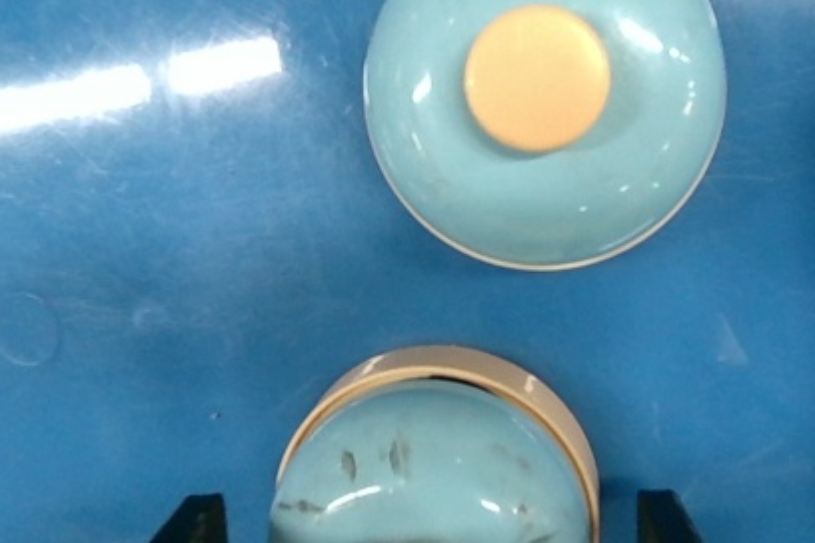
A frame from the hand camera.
[request] Shift the hand to face the blue tray @ <102, 298>: how much over and up or down (m)? Round it.
[reply] left 0.07, then up 0.05
[request] The blue tray @ <102, 298> is how far from the camera (m)? Round it. Digits only.
[reply] 0.16
